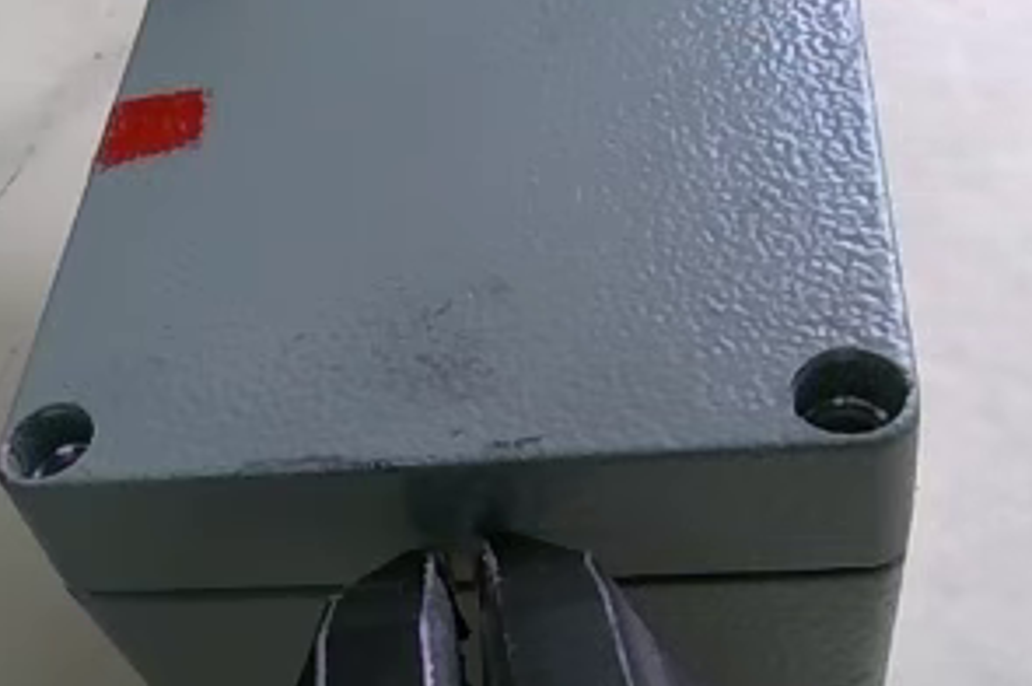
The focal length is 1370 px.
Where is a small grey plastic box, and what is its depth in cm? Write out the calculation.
Position in the image: (484, 225)
Opposite edges: (46, 307), (903, 323)
Span in the image = sqrt((903 - 46)^2 + (323 - 307)^2) = 857 px
Real span ≈ 6.7 cm
Distance from the camera = focal length * real span / span in the image = 1370 * 6.7 / 857 = 10.7 cm
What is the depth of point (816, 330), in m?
0.09
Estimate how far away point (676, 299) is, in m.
0.10
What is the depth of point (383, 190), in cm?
11.3
